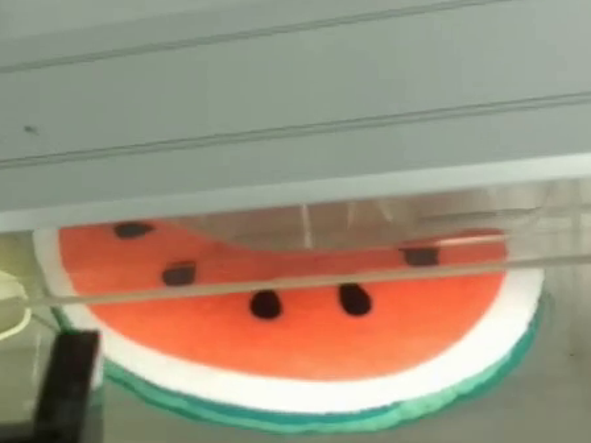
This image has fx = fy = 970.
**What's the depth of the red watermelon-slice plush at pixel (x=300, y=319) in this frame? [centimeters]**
roughly 25 cm

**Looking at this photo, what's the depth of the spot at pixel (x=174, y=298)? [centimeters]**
roughly 24 cm

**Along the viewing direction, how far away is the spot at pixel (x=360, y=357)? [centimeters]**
roughly 24 cm

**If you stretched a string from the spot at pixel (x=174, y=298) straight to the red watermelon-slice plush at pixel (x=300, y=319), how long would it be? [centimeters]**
roughly 3 cm

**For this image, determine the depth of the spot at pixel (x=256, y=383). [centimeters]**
roughly 24 cm

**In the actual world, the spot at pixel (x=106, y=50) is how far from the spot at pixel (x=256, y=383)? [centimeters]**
roughly 10 cm

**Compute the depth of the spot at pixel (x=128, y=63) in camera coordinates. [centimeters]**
roughly 25 cm

